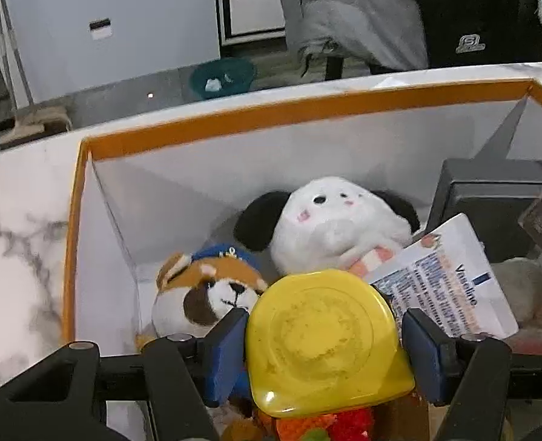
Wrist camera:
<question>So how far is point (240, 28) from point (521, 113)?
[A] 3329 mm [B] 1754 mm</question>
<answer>B</answer>
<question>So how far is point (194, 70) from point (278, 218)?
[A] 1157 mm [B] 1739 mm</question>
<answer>B</answer>
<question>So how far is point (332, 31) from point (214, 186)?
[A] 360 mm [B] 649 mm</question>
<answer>B</answer>
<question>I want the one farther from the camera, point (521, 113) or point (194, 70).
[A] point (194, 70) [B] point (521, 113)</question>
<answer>A</answer>
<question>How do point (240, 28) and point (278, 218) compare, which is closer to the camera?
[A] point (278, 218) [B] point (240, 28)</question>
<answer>A</answer>
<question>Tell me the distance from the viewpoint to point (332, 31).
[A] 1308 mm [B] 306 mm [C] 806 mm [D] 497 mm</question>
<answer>C</answer>
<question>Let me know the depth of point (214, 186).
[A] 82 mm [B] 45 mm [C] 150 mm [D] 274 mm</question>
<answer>D</answer>
